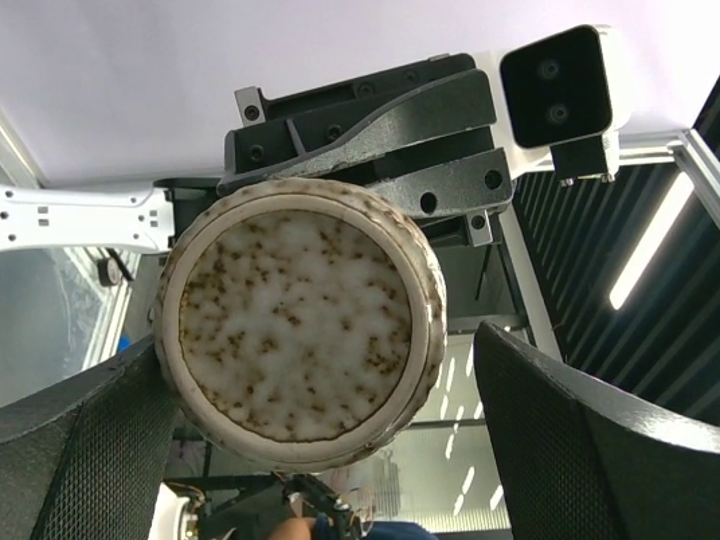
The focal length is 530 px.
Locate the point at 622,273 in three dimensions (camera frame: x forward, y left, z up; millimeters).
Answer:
(3201, -1572, -19)

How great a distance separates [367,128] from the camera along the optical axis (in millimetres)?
167

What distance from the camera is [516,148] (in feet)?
0.761

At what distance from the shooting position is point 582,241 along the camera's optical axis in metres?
3.725

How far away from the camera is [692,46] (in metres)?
0.646

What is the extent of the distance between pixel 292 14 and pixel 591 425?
0.600 meters

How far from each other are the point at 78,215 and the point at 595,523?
1.535ft

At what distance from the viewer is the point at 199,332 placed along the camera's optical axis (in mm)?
114

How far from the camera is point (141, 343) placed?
0.388ft

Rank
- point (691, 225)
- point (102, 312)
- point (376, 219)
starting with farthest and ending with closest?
point (691, 225)
point (102, 312)
point (376, 219)

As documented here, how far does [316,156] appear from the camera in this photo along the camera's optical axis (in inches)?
5.91

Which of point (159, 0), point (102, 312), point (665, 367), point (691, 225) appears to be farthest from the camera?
point (665, 367)

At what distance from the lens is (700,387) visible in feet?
8.979

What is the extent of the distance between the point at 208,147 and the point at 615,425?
0.714m

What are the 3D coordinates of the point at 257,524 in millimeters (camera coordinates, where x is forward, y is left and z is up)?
(1154, 227, -560)

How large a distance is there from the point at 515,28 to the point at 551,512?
2.077 feet

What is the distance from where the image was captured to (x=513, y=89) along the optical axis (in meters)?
0.224

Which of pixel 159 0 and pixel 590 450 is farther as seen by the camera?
pixel 159 0

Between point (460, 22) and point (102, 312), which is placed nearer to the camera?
point (460, 22)

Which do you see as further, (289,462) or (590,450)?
(289,462)

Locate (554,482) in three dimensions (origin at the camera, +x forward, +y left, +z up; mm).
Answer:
(90, -33, -36)

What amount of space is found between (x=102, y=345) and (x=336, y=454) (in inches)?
34.44

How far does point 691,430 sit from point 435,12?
23.95 inches
